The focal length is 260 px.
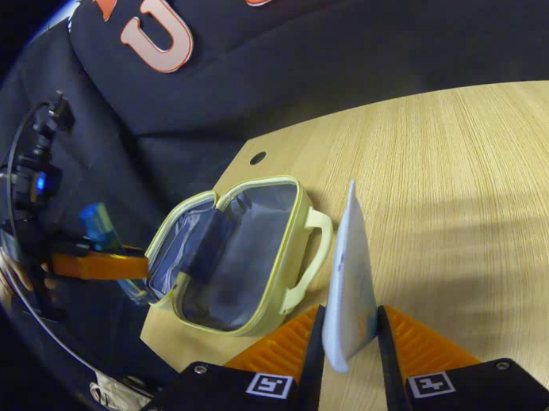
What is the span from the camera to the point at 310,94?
615 millimetres

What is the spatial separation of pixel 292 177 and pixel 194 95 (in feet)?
1.78

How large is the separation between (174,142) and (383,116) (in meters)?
0.79

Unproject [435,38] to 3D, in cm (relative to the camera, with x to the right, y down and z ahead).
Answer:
(28.5, -38.8, 33.1)

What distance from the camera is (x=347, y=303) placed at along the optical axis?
0.347 feet

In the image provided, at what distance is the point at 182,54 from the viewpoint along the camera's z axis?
0.57 m

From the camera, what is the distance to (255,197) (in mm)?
521

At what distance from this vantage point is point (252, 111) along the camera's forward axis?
730mm

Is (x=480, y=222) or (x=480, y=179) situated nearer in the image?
(x=480, y=222)

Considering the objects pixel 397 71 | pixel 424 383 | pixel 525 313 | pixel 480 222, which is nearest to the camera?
pixel 424 383

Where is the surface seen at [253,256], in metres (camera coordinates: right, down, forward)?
(-0.040, 0.100, 0.444)

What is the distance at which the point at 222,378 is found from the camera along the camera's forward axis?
7.1cm

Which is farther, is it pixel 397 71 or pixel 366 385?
pixel 397 71

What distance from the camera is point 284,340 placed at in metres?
0.10

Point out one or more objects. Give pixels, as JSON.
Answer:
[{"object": "white tube", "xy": [349, 283]}]

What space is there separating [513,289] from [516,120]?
0.35 meters

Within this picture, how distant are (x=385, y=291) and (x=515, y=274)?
0.16m

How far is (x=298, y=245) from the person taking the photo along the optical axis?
35.1 centimetres
